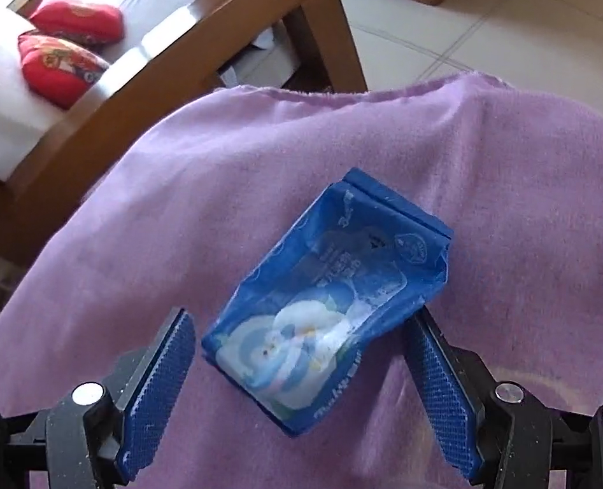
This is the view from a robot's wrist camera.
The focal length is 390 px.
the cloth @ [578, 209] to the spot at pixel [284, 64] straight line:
0.793 m
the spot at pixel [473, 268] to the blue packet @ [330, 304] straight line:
0.048 m
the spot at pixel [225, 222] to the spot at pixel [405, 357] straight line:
0.088 m
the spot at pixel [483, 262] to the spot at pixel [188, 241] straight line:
0.115 m
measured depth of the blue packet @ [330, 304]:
0.117 m
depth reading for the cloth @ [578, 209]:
0.111 m
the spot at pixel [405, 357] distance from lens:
0.115 m
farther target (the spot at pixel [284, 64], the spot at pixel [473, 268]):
The spot at pixel [284, 64]
